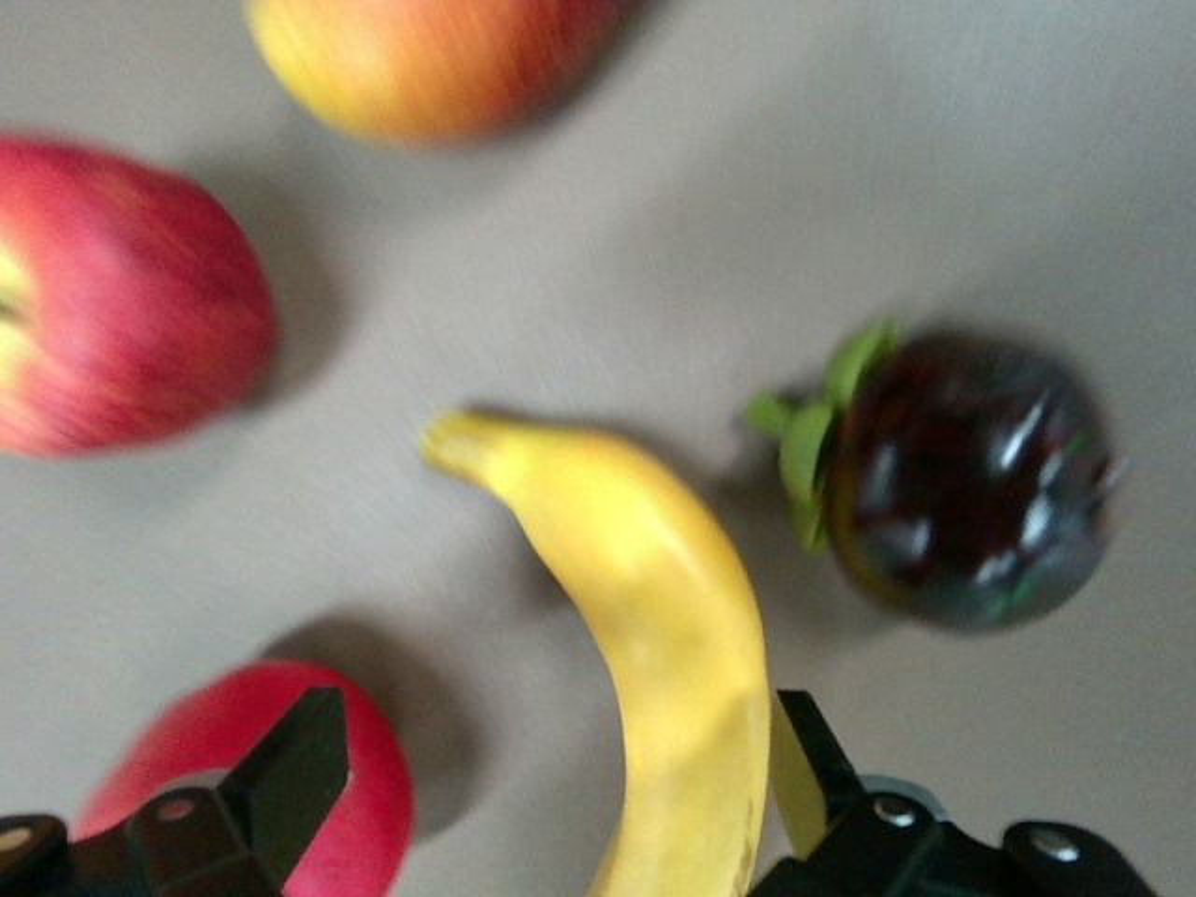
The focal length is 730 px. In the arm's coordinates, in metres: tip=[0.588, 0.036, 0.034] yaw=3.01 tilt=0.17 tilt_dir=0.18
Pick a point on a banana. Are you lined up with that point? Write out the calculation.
Banana: at (645, 561)
Where the gripper would land: (589, 660)
Gap right in the picture ≈ 0.020 m
Gap up in the picture ≈ 0.040 m
Picture right, in the arm's axes = (cos(yaw), sin(yaw)) = (cos(3.01), sin(3.01)) = (-0.991, 0.131)
Picture up, in the arm's axes = (-sin(yaw), cos(yaw)) = (-0.131, -0.991)
Move = gap right × picture right + gap up × picture up = 0.020 × (-0.991, 0.131) + 0.040 × (-0.131, -0.991) = (-0.025, -0.037) m
Goal = tip + move = (0.588, 0.036) + (-0.025, -0.037) = (0.563, -0.001) m
Length of the move = √((-0.025)² + (-0.037)²) = 0.045 m
Lined up (within 0.02 m)? 0.045 ≥ 0.02, so no
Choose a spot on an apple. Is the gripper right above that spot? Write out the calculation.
Apple: at (139, 326)
Where the gripper would land: (589, 660)
Gap right in the picture ≈ -0.079 m
Gap up in the picture ≈ 0.092 m
Picture right, in the arm's axes = (cos(yaw), sin(yaw)) = (cos(3.01), sin(3.01)) = (-0.991, 0.131)
Picture up, in the arm's axes = (-sin(yaw), cos(yaw)) = (-0.131, -0.991)
Move = gap right × picture right + gap up × picture up = -0.079 × (-0.991, 0.131) + 0.092 × (-0.131, -0.991) = (0.066, -0.102) m
Goal = tip + move = (0.588, 0.036) + (0.066, -0.102) = (0.654, -0.066) m
Length of the move = √(0.066² + (-0.102)²) = 0.121 m
Lined up (within 0.02 m)? 0.121 ≥ 0.02, so no
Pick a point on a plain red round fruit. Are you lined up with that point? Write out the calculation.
Plain red round fruit: at (210, 727)
Where the gripper would land: (589, 660)
Gap right in the picture ≈ -0.080 m
Gap up in the picture ≈ 0.002 m
Picture right, in the arm's axes = (cos(yaw), sin(yaw)) = (cos(3.01), sin(3.01)) = (-0.991, 0.131)
Picture up, in the arm's axes = (-sin(yaw), cos(yaw)) = (-0.131, -0.991)
Move = gap right × picture right + gap up × picture up = -0.080 × (-0.991, 0.131) + 0.002 × (-0.131, -0.991) = (0.079, -0.012) m
Goal = tip + move = (0.588, 0.036) + (0.079, -0.012) = (0.667, 0.024) m
Length of the move = √(0.079² + (-0.012)²) = 0.080 m
Lined up (within 0.02 m)? 0.080 ≥ 0.02, so no
